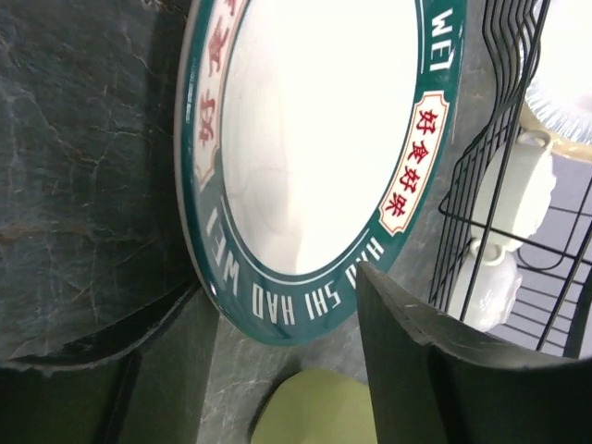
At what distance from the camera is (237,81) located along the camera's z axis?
0.12 meters

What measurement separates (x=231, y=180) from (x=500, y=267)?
0.36 meters

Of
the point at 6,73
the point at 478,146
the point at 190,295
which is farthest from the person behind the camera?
the point at 478,146

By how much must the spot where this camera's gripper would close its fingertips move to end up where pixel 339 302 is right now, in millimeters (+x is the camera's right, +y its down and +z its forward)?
(25, 22, 55)

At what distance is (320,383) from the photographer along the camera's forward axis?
21.4 centimetres

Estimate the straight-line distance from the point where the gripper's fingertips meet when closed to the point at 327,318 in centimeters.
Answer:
5.7

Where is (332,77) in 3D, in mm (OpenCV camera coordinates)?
(15, -60, 166)

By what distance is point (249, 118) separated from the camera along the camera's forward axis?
133 mm

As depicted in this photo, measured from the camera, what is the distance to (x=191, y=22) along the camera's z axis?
0.10 m

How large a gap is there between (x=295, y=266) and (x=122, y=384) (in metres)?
0.12

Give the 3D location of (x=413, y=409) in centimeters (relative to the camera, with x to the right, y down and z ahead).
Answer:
(2.4, 3.8, 8.1)

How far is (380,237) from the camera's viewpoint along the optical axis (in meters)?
0.23

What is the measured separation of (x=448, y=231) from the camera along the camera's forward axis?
0.42 m

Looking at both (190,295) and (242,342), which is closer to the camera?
(190,295)

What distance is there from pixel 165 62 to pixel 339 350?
22.7 cm

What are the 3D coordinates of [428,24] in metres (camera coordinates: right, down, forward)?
(0.069, -0.103, 0.208)

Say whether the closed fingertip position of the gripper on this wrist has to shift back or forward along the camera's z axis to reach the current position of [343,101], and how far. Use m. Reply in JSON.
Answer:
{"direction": "forward", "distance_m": 0.028}

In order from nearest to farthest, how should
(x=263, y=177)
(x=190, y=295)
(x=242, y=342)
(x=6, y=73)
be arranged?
(x=6, y=73)
(x=190, y=295)
(x=263, y=177)
(x=242, y=342)

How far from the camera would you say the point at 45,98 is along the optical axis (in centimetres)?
8.9

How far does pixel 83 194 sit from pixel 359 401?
16.3 centimetres

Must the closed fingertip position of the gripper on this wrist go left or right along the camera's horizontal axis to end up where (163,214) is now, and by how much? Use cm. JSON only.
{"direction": "left", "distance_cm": 3.8}

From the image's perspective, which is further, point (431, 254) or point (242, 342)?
point (431, 254)

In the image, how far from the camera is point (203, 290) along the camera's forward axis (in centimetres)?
12.0

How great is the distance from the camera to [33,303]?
10.1cm

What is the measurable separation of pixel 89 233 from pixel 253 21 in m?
0.08

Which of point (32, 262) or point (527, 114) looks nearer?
point (32, 262)
